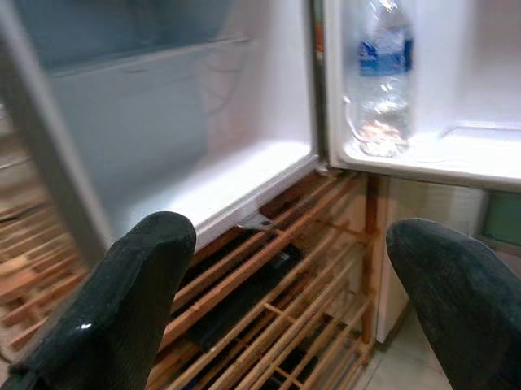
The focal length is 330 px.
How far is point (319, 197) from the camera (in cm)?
50.9
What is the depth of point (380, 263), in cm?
78.3
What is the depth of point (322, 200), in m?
0.507
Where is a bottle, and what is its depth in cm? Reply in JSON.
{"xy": [383, 117], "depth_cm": 38.6}
